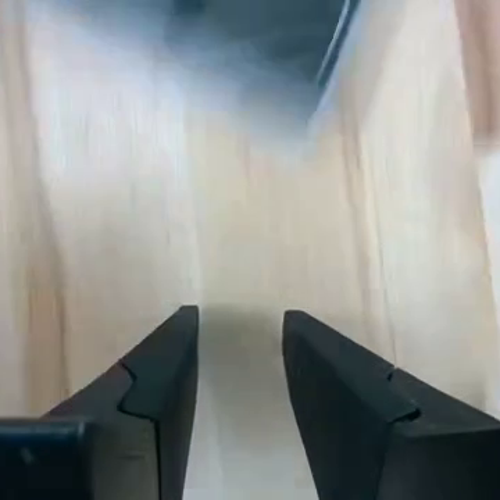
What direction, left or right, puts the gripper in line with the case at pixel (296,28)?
Right.
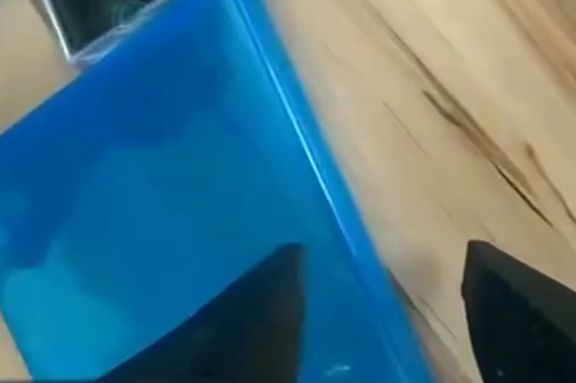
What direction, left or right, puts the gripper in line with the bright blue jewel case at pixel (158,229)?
Left.
